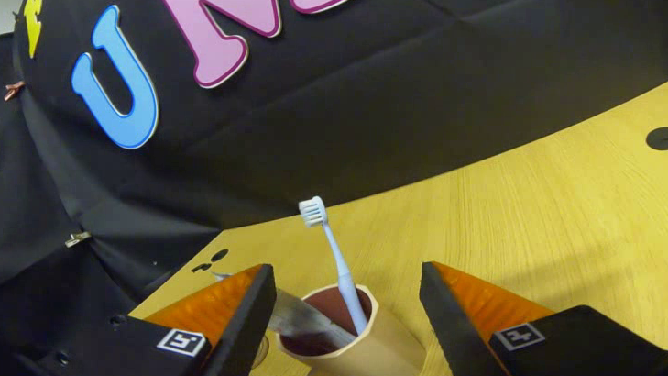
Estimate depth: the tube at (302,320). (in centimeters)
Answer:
16.6 cm
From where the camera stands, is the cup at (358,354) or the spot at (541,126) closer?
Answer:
The cup at (358,354)
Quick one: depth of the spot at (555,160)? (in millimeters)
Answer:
286 mm
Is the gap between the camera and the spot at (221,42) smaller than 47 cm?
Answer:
Yes
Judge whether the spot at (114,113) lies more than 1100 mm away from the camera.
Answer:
No
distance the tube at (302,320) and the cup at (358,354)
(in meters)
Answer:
0.042 m
